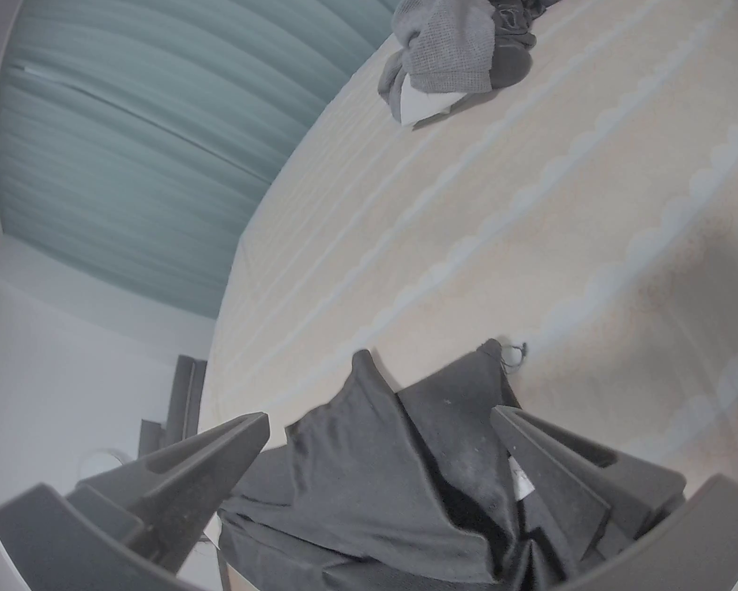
- Under 80 centimeters from the camera, point (x=239, y=143)? Reply YES or NO.
= NO
- Is it point (x=237, y=466) or point (x=558, y=170) that's farther from the camera?
= point (x=558, y=170)
- Depth reading at point (x=510, y=93), in centimeters? Leave out the unit.
= 16.8
- Please tell me the depth of point (x=513, y=114) as seen from the camera. Give it in centimeters. Leave out the unit.
= 16.0
- How far back from the lens is point (x=442, y=240), in centimeters? Leave out the unit.
= 18.3
